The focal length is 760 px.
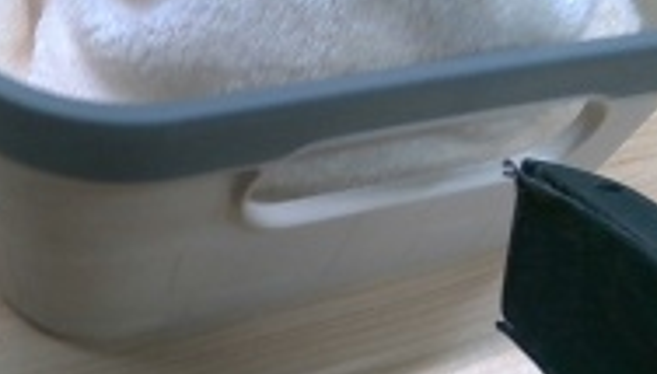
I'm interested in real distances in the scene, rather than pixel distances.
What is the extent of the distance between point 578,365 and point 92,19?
0.127m

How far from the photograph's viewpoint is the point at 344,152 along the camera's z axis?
0.160 metres

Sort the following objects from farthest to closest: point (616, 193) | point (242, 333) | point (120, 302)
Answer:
1. point (242, 333)
2. point (120, 302)
3. point (616, 193)

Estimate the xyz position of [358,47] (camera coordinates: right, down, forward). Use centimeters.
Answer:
(0.5, -2.6, 14.6)

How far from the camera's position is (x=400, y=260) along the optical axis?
0.695 ft

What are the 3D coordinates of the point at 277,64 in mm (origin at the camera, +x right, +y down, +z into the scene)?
(-10, -23, 146)

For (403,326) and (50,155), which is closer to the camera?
(50,155)

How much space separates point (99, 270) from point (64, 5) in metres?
0.072

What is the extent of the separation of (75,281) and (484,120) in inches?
3.74

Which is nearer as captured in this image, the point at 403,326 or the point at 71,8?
the point at 71,8

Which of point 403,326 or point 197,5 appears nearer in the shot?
point 197,5

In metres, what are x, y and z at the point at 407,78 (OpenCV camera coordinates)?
(0.013, -0.019, 0.140)

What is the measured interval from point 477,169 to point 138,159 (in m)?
0.091

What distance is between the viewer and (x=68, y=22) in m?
0.177

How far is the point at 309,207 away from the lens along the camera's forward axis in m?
0.165

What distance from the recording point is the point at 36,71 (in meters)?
0.173

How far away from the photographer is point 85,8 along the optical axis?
0.175 meters

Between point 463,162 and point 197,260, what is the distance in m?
0.065

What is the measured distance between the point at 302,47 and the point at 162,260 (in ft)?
0.175

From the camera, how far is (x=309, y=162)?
157mm

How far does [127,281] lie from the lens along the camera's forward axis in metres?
0.162

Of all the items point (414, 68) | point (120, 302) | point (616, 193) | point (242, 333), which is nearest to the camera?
point (616, 193)

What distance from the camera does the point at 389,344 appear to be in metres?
0.212
